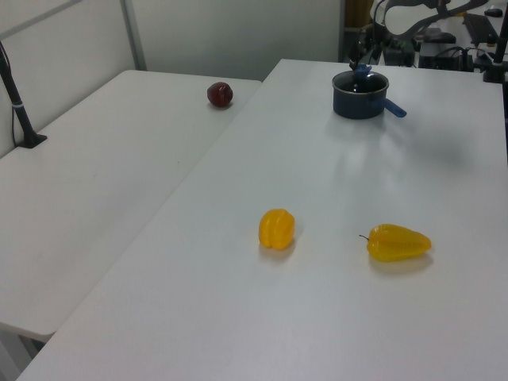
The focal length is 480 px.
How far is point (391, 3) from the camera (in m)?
1.13
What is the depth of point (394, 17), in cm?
112.6
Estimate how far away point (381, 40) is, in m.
1.33
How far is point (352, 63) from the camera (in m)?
1.41
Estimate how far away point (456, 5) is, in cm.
102.9
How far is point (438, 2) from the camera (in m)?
1.05
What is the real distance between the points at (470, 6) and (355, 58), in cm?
38.8
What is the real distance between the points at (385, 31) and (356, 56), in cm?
10.3
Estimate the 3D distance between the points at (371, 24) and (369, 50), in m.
0.08
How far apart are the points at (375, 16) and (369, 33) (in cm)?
6.1
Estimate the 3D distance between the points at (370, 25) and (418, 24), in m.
0.23
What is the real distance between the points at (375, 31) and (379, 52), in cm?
13.8
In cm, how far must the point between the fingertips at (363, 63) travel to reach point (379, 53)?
5.1
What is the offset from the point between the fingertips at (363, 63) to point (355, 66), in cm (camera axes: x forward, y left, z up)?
-3.5, 3.4, -1.9
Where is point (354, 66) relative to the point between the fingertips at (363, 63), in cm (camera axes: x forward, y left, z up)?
-3.5, 3.6, -1.8
